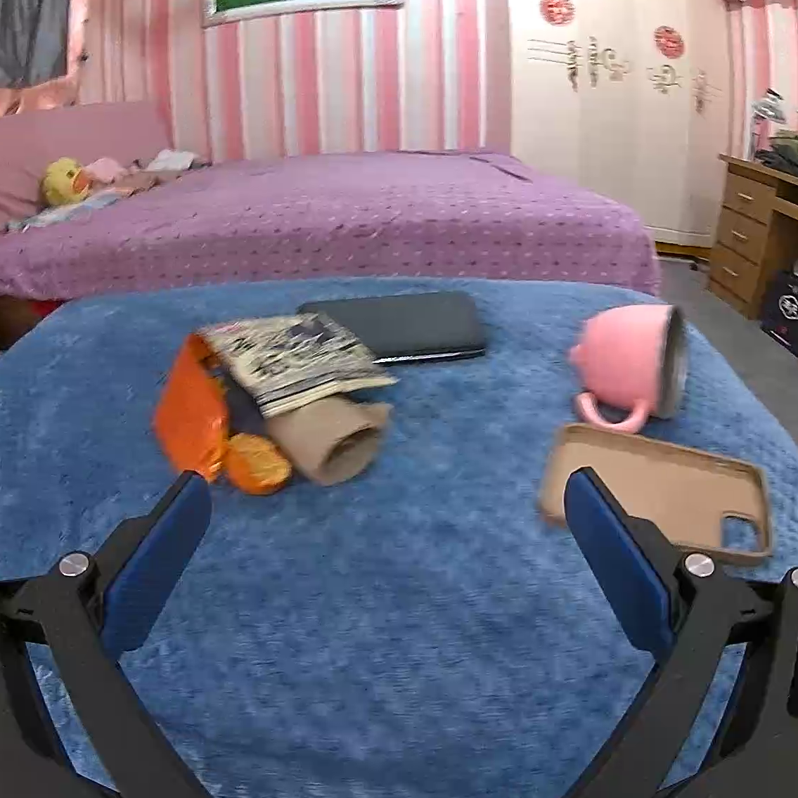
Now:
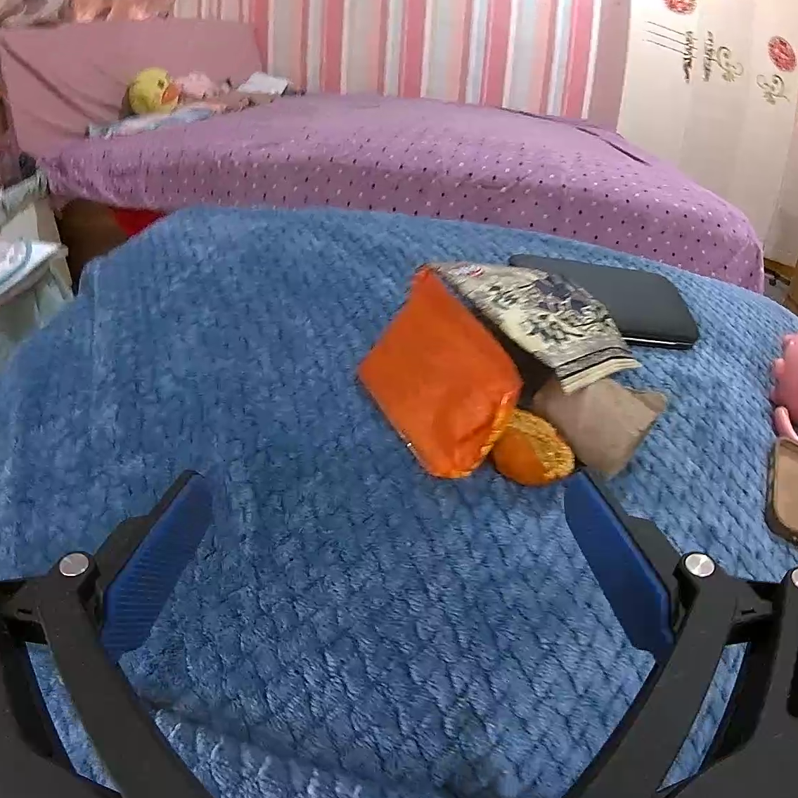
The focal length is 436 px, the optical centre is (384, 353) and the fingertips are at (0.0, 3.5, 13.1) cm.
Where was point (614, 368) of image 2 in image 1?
[337, 388]
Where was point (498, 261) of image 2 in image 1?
[284, 312]
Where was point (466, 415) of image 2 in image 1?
[203, 442]
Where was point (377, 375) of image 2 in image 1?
[161, 420]
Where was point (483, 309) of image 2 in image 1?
[222, 359]
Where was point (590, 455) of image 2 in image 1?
[304, 465]
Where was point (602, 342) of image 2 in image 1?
[325, 368]
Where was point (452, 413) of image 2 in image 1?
[196, 442]
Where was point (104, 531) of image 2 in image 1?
out of view
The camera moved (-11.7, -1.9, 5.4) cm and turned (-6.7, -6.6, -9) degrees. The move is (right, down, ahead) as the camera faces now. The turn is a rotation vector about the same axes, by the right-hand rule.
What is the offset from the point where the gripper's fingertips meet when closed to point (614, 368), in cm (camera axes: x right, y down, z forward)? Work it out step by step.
In image 1: (337, 388)
Lens distortion: too large to triangulate
Depth by eye: about 19.6 cm
Right of the camera: about 11.5 cm
Down from the camera: about 0.7 cm
Offset = (right, down, depth) - fingertips = (11.5, 0.7, 19.6) - (0.0, 3.5, 13.1) = (11.5, -2.8, 6.5) cm
Between the fingers? no
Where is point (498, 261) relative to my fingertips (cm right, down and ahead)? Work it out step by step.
In image 1: (284, 312)
Lens distortion: small
Without the rotation = (284, 312) rotated by (6.7, 6.6, 9) degrees = (346, 250)
Disparity in x = 346 - 498 = -152 px
Pixels from centre = 346 - 384 = -38 px
Depth = (focal length * move right - pixels from centre * move ahead) / disparity = (436 * (-11.7) - (-38) * 5.4) / (-152) = (-5101.2 - (-205.2)) / (-152) = -4896 / (-152) = 32.2 cm
Right of the camera: about 8.8 cm
Down from the camera: about -7.1 cm
Offset = (right, down, depth) - fingertips = (8.8, -7.1, 32.2) - (0.0, 3.5, 13.1) = (8.8, -10.6, 19.1) cm
Between the fingers? no
